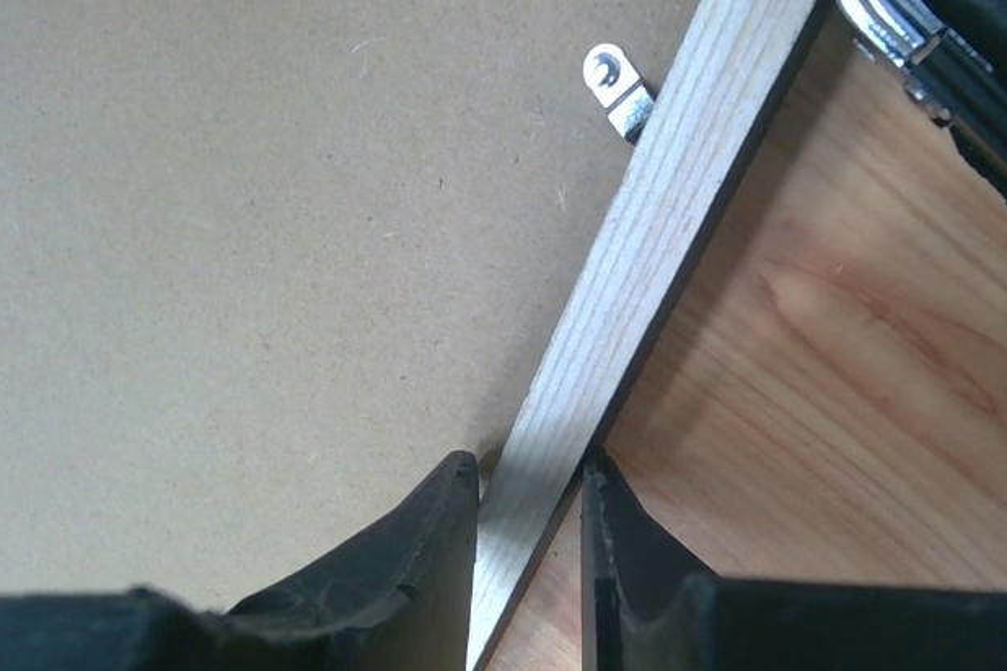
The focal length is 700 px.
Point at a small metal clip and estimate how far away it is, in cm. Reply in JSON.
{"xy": [620, 90], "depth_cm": 12.2}
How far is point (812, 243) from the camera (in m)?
0.12
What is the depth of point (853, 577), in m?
0.14
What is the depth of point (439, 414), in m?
0.16
